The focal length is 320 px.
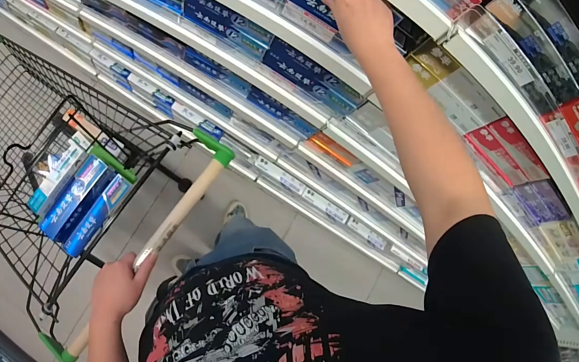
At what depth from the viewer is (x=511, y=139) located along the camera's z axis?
494mm

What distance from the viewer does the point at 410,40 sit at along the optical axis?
49.5cm

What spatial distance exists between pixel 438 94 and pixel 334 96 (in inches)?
9.87

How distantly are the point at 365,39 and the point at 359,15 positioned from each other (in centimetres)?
3.4

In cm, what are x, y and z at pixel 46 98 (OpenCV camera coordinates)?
(-83.2, -27.8, 84.6)

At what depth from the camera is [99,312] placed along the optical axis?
1.348 ft

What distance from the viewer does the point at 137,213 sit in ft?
4.222

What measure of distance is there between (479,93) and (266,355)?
0.495 m

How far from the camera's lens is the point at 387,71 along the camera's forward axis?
39.0cm

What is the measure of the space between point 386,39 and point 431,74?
143 millimetres

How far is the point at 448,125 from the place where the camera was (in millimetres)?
356

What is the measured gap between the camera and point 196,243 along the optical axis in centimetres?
136.1

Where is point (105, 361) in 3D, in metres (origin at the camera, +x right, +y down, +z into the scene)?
(-0.261, 0.285, 0.372)

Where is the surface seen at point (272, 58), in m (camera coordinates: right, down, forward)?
(-0.033, -0.269, 0.676)

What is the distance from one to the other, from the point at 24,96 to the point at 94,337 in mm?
930

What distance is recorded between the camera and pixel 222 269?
1.515 ft

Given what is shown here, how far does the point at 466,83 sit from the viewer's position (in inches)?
18.04
